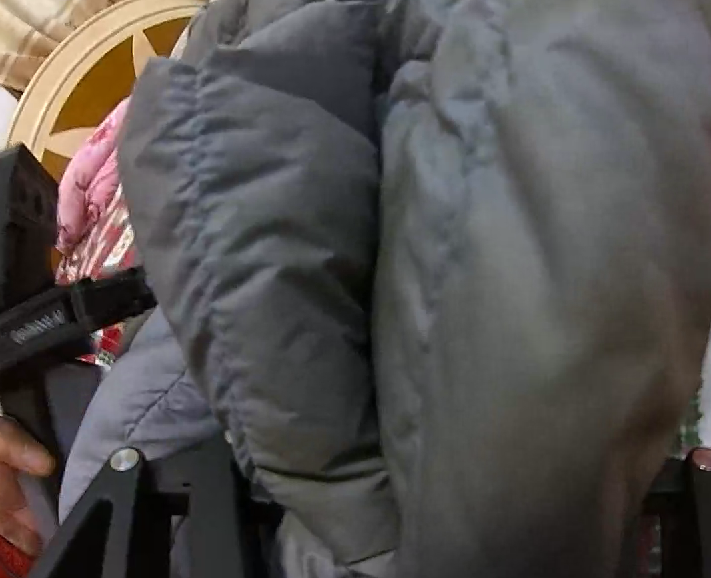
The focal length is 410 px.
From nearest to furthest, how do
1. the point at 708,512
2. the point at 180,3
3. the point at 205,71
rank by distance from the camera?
the point at 708,512 < the point at 205,71 < the point at 180,3

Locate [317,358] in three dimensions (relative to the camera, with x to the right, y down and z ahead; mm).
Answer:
(-7, 13, 74)

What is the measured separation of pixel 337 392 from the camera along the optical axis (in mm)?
74

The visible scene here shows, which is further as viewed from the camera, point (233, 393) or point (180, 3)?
point (180, 3)

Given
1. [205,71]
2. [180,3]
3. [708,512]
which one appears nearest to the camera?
[708,512]

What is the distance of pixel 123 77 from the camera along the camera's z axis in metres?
1.323

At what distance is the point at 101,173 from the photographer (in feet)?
2.898

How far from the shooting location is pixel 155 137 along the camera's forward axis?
0.071 metres

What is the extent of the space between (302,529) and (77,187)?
1.104m

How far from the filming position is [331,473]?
0.072 meters

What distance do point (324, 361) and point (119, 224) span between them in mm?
629

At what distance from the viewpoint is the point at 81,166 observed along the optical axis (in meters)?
0.860

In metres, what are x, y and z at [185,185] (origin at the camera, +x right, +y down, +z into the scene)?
(-0.033, -0.019, 0.071)

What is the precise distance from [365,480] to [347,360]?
0.076ft

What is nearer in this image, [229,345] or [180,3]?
[229,345]

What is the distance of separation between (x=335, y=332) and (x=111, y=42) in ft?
6.101

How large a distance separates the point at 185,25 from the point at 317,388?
2013 mm

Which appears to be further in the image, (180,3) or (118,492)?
(180,3)

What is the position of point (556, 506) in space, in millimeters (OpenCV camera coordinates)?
(27, 32, 47)

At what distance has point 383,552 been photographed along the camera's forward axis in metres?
0.068

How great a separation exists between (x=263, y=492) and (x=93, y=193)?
1076 millimetres

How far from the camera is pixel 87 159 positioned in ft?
2.847

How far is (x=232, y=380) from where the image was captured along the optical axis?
0.073 m
